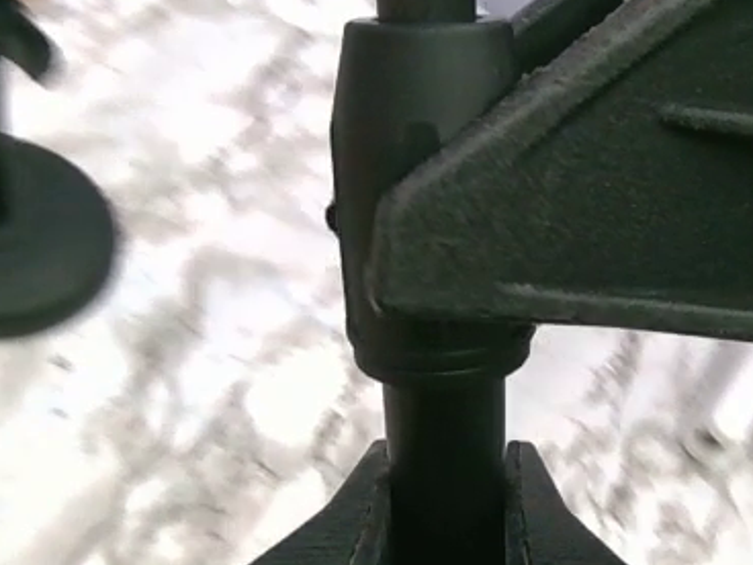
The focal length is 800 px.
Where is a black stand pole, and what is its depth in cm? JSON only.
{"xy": [422, 68], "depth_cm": 9.1}
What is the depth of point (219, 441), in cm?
38.7
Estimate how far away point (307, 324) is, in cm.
44.2
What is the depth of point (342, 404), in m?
0.427
